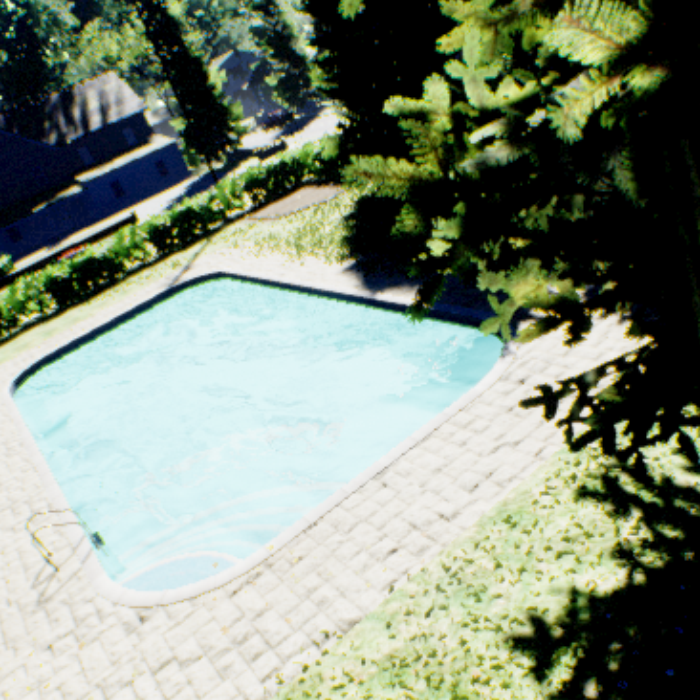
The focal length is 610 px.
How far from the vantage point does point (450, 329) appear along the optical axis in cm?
1594

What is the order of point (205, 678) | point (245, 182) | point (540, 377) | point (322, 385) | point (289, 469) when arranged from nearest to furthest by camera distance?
point (205, 678)
point (540, 377)
point (289, 469)
point (322, 385)
point (245, 182)

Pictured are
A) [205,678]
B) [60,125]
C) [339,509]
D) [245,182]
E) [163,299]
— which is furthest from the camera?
[60,125]

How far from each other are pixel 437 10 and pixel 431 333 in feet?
41.9

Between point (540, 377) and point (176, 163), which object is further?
point (176, 163)

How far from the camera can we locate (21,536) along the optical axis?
43.6 ft

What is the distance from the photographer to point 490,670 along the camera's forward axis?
6476 mm

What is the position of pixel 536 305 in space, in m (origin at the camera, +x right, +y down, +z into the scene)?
(1.63, -0.36, 5.41)

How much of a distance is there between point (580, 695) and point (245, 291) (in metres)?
22.7

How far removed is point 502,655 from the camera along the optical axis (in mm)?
6656

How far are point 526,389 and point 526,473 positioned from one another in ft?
7.97

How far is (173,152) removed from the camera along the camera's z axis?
6618 centimetres

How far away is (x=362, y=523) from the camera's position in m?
9.63

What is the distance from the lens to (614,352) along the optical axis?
1139 centimetres

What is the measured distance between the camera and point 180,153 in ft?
219

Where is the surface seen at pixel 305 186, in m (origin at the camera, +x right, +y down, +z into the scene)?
(-2.58, -9.35, 38.46)

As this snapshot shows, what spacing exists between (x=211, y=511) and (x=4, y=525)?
15.4ft

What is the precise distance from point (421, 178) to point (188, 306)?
999 inches

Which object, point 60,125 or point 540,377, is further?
point 60,125

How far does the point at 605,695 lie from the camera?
579cm

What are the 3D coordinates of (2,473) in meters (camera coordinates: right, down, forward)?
(-9.54, 3.47, 16.80)

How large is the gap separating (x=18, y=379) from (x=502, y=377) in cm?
2051

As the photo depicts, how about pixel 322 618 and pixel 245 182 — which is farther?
pixel 245 182
